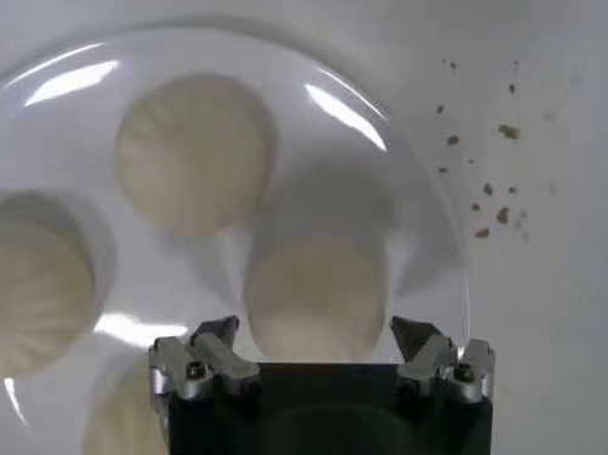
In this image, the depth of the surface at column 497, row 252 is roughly 27.3cm.
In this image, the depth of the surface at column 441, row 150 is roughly 26.7cm.
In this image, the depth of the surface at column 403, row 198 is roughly 25.2cm.
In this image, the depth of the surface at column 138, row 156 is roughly 23.2cm.
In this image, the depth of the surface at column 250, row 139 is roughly 24.0cm.
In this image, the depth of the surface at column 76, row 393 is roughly 23.0cm.
